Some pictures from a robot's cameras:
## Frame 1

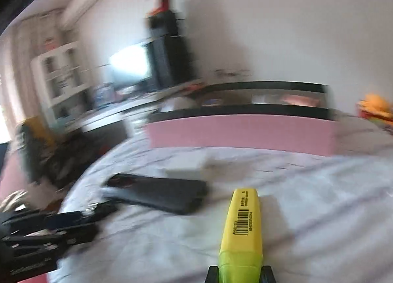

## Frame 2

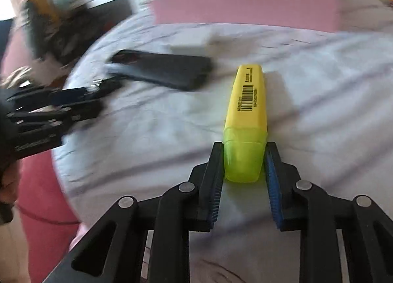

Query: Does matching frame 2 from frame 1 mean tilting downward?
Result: yes
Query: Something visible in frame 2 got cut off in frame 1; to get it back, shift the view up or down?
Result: down
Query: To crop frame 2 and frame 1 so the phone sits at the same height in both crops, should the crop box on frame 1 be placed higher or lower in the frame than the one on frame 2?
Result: lower
